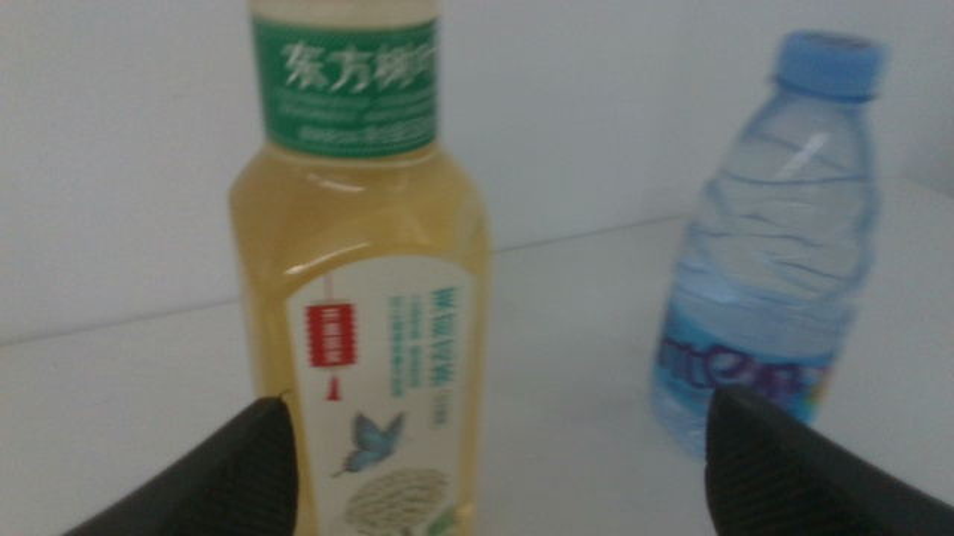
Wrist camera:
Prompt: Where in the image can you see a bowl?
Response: I can't spot any bowl.

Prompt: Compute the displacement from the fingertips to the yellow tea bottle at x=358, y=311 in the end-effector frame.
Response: 32mm to the left, then 5mm up, then 45mm forward.

